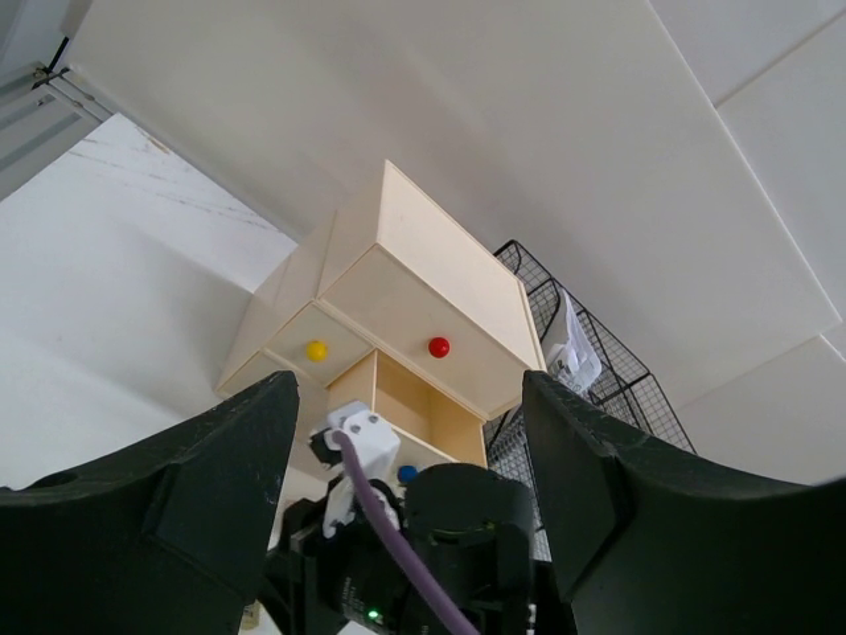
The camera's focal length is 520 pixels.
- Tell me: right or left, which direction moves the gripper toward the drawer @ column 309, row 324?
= left
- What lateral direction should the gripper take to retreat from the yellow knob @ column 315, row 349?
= right
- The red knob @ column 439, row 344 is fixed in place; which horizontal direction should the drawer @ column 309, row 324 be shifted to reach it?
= right
